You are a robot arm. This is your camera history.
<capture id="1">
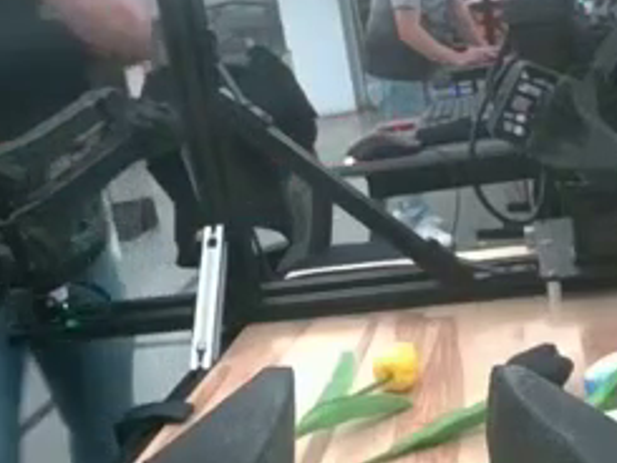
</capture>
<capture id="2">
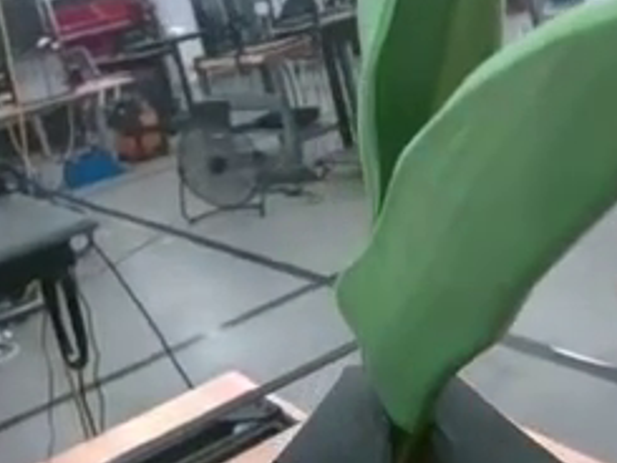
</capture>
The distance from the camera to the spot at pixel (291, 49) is 507 centimeters.
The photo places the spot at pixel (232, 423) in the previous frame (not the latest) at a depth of 9 centimeters.
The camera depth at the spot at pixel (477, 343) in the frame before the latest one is 68 centimeters.
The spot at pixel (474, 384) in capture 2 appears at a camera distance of 246 centimeters.
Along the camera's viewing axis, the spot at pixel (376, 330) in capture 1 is 76 centimeters out.
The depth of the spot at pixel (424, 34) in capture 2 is 10 centimeters.
